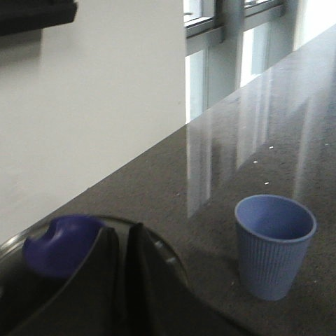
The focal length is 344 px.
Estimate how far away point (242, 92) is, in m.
1.029
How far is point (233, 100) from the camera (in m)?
0.984
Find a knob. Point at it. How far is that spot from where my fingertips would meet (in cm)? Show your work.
Where the fingertips would meet: at (122, 252), depth ≈ 11.6 cm
Knob: at (63, 245), depth ≈ 24.1 cm
Forward = object depth - fingertip depth = 24.1 - 11.6 = 12.5 cm
Right of the fingertips ≈ -4.1 cm
Down from the fingertips ≈ 3.1 cm
Total distance = √(forward² + right² + down²) = √(12.5² + (-4.1)² + 3.1²) = 13.5 cm
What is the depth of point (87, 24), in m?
0.533
